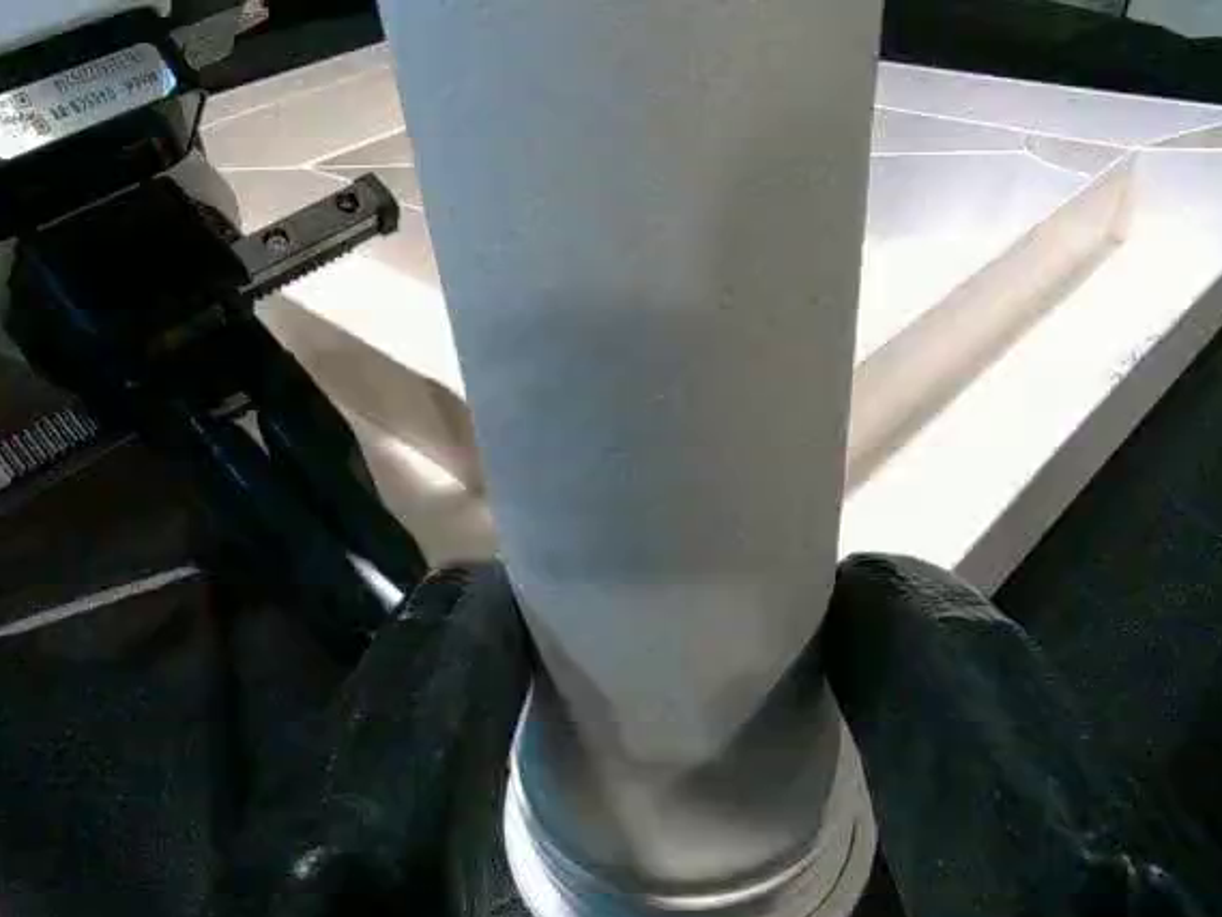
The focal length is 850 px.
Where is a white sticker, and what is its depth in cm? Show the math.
Position in the image: (80, 97)
Opposite edges: (62, 74), (83, 130)
Size in the image = √((83 - 62)² + (130 - 74)²) = 60 px
True size ≈ 1.2 cm
Depth = focal length × true size / size in the image = 850 × 1.2 / 60 = 17.0 cm
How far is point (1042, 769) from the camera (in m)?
0.067
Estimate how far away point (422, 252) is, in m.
0.370
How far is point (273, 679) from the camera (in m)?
0.210
